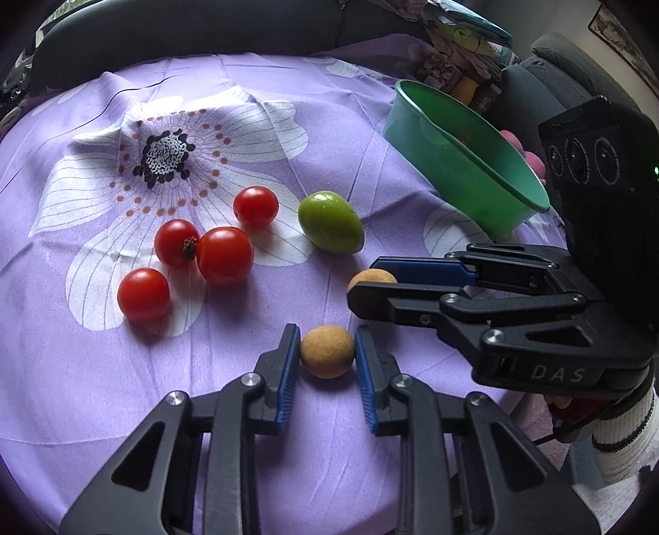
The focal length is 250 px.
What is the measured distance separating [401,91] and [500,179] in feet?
0.366

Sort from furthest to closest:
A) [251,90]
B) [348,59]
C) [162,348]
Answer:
1. [348,59]
2. [251,90]
3. [162,348]

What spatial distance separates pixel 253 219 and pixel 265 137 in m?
0.079

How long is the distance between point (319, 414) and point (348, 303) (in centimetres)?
5.4

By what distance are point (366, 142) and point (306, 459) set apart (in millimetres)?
216

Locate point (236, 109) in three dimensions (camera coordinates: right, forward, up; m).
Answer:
(-0.078, 0.169, 0.133)

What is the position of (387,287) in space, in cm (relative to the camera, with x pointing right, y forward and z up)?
(2.5, 10.8, -0.8)

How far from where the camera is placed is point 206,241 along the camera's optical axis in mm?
114

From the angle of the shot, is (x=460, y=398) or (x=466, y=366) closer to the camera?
(x=460, y=398)

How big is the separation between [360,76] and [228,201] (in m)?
0.377

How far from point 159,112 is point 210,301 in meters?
0.172

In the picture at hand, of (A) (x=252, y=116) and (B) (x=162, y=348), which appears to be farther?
(A) (x=252, y=116)

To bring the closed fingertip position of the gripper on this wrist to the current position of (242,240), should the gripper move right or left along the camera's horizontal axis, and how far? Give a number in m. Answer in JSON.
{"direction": "left", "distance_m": 0.044}

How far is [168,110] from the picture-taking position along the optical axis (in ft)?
0.498

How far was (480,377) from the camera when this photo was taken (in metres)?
0.065

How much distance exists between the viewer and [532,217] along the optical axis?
14.31 inches

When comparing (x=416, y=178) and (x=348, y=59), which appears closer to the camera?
(x=416, y=178)

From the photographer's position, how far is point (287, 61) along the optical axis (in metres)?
0.334

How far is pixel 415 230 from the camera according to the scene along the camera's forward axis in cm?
17.0

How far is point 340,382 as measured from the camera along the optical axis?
11.5 cm

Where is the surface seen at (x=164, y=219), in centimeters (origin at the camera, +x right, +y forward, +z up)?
(-10.7, 13.6, 3.2)

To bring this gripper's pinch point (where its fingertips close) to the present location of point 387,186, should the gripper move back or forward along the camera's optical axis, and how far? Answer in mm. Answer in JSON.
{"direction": "forward", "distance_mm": 41}

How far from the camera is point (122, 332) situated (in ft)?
0.296

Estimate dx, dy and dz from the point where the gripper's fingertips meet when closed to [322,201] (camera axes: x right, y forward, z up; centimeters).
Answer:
(-0.4, 1.2, 7.4)

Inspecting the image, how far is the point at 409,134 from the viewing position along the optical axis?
0.179m

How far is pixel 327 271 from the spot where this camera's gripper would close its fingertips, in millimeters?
40

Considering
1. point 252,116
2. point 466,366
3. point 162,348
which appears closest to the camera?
point 162,348
